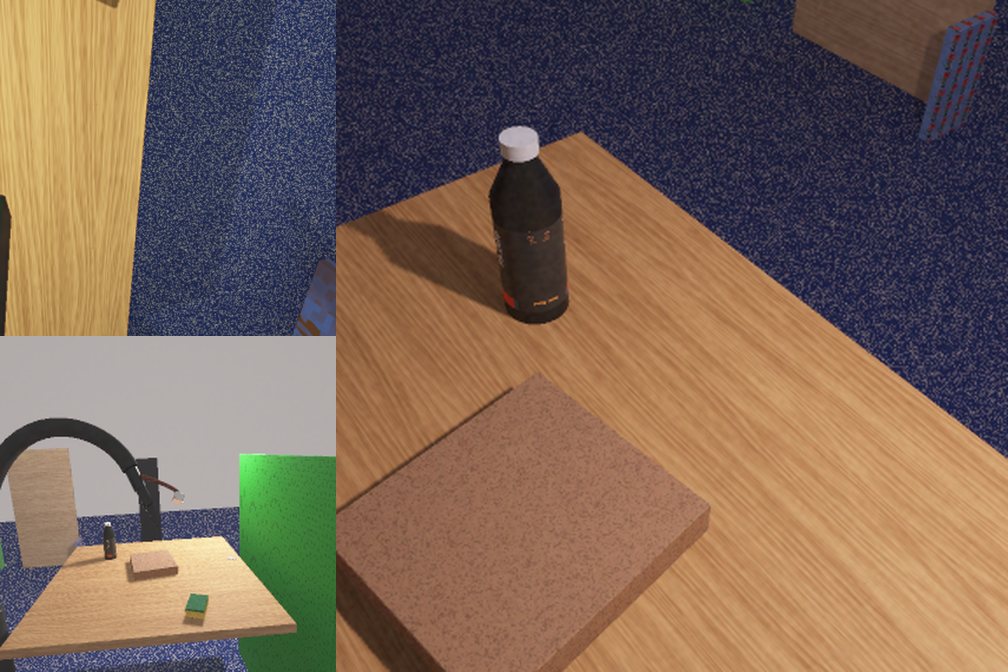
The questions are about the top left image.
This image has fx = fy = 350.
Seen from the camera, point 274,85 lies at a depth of 1.57 meters.
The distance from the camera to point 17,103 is 0.32 meters.
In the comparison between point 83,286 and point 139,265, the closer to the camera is point 83,286.
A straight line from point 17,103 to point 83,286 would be 0.26 meters long.
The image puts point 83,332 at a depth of 0.50 meters.
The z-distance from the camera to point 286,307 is 2.44 meters.
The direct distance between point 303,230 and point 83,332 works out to 1.85 meters.
